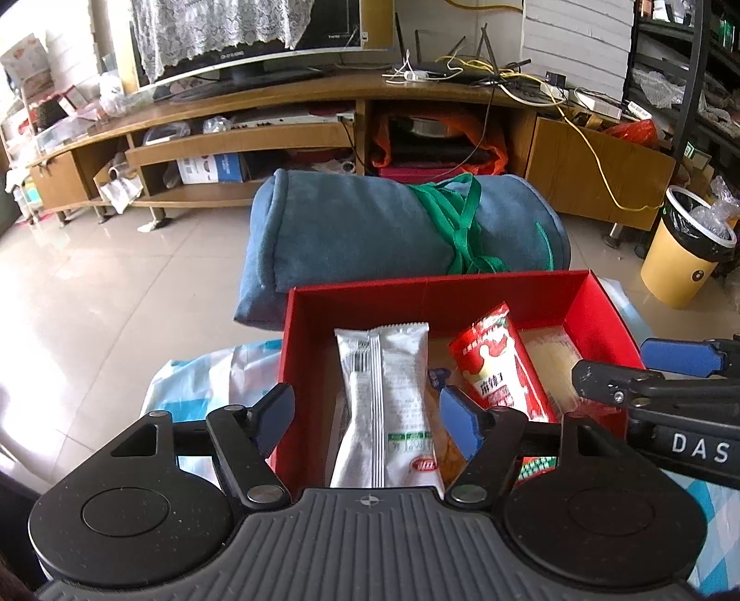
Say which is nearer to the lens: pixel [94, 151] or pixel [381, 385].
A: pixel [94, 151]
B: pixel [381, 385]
B
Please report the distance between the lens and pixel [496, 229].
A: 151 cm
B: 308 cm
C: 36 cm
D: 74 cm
C
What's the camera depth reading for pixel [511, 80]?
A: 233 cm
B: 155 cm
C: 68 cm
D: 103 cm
C
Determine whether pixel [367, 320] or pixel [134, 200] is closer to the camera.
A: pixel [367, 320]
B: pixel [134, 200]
A
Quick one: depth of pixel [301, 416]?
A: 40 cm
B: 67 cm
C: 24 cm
C
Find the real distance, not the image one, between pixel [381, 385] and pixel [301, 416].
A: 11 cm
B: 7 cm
B
